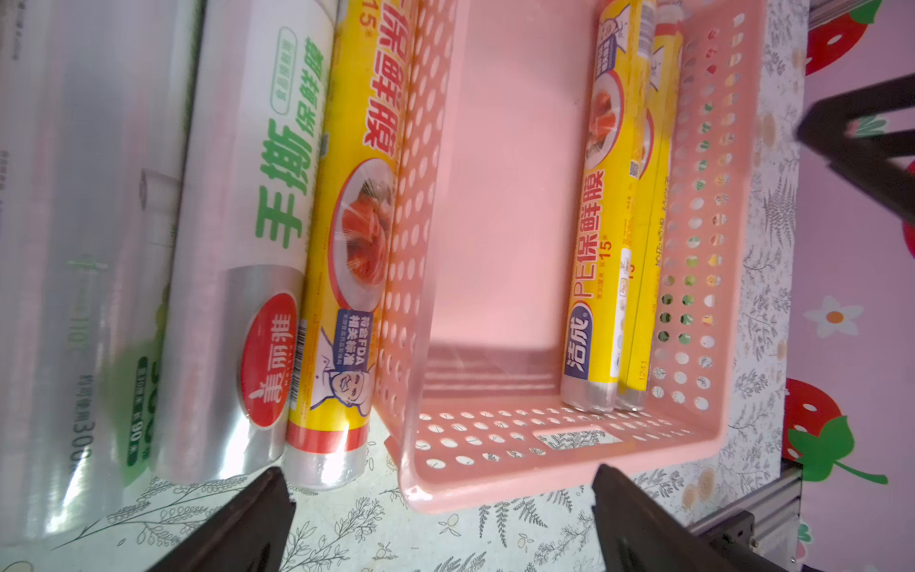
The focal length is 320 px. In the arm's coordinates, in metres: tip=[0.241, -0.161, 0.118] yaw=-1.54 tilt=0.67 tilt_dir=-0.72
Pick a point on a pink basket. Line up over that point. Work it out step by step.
Pink basket: at (487, 439)
Going straight down, the gripper lands at: (413, 438)
Error right in the picture ≈ 0.049 m
Error up in the picture ≈ -0.020 m
Picture right, in the arm's axes = (cos(yaw), sin(yaw)) = (cos(-1.54), sin(-1.54)) = (0.031, -1.000)
Picture up, in the arm's axes = (-sin(yaw), cos(yaw)) = (1.000, 0.031)
Move = error right × picture right + error up × picture up = 0.049 × (0.031, -1.000) + (-0.020) × (1.000, 0.031) = (-0.018, -0.050) m
Goal = tip + move = (0.241, -0.161) + (-0.018, -0.050) = (0.223, -0.211) m
Distance to move = √((-0.018)² + (-0.050)²) = 0.053 m
Lined up already (within 0.02 m)? 0.053 ≥ 0.02, so no
